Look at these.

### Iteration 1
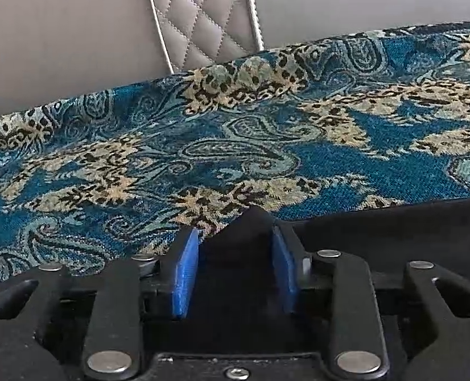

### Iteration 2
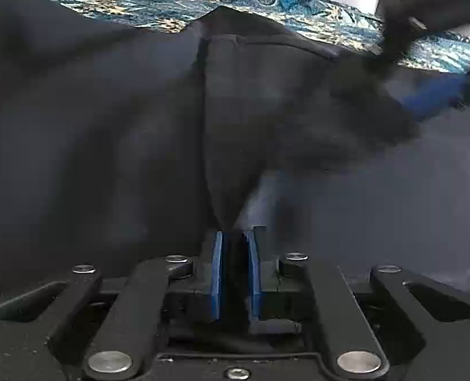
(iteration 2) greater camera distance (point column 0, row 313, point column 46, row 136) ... point column 46, row 136
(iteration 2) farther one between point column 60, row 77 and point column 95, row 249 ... point column 60, row 77
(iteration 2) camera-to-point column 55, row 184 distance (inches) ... 6.5
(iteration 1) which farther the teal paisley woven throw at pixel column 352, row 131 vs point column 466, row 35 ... point column 466, row 35
